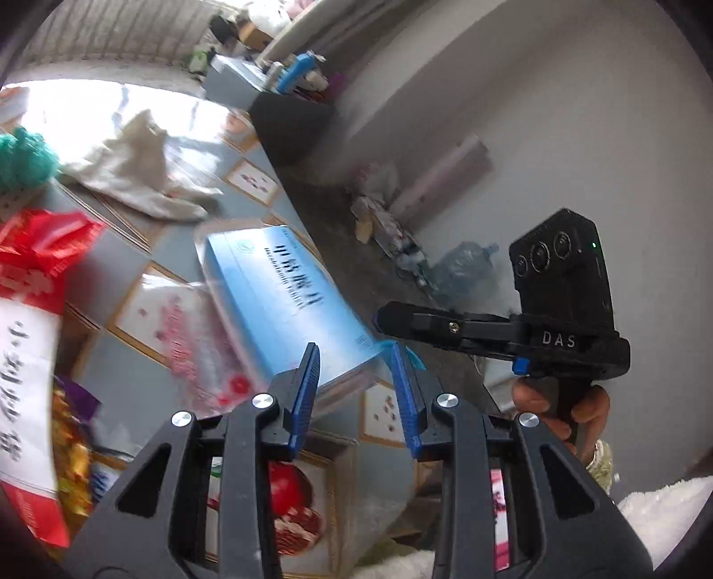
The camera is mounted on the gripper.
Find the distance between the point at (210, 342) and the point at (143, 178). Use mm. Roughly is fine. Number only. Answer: 167
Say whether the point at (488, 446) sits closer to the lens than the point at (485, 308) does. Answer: Yes
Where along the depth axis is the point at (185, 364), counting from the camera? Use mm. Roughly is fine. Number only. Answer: 148
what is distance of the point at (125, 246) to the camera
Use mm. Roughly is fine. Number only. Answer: 152
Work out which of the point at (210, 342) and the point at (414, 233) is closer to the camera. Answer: point at (210, 342)
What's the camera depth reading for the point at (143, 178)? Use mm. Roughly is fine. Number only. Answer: 180
